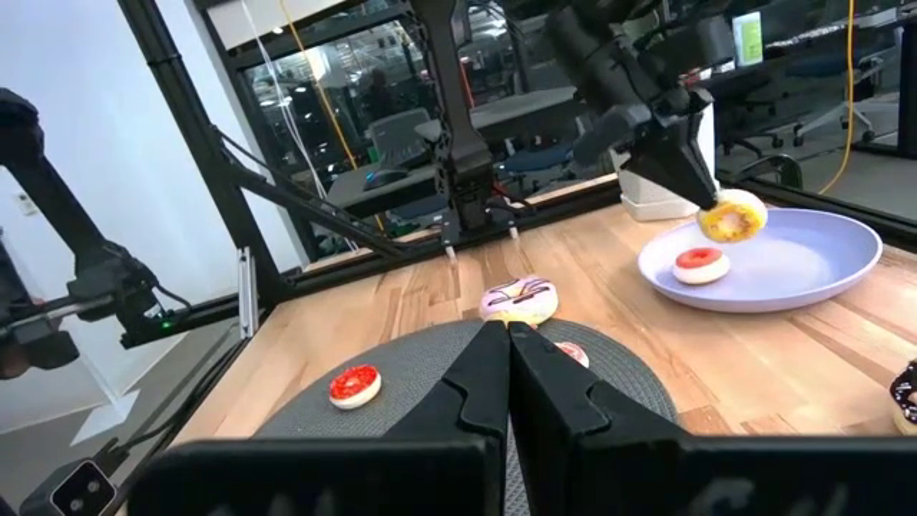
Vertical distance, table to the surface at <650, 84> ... 20.2cm.
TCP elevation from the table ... 18.7cm.
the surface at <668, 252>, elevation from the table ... 1.5cm.
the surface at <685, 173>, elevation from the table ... 12.9cm.
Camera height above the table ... 24.4cm.
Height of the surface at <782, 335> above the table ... 0.0cm.
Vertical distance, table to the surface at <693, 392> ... 0.0cm.
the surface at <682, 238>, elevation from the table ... 1.8cm.
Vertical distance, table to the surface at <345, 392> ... 2.0cm.
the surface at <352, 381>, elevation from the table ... 2.2cm.
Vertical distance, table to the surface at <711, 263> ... 3.0cm.
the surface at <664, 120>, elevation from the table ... 17.5cm.
